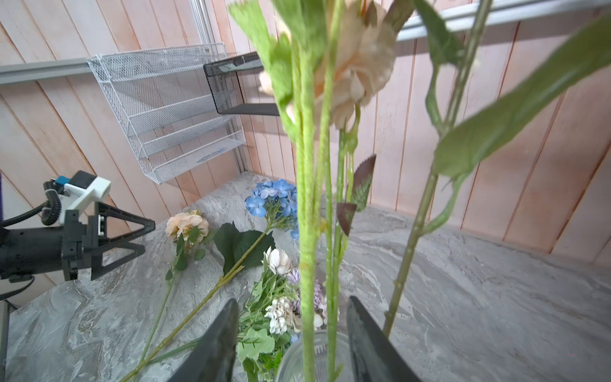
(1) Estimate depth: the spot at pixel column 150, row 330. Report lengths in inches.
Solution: 15.3 in.
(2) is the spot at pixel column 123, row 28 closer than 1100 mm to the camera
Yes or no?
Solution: Yes.
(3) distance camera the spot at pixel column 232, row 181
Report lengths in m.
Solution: 0.853 m.
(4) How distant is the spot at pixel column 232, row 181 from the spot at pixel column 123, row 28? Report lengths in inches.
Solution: 20.6 in.
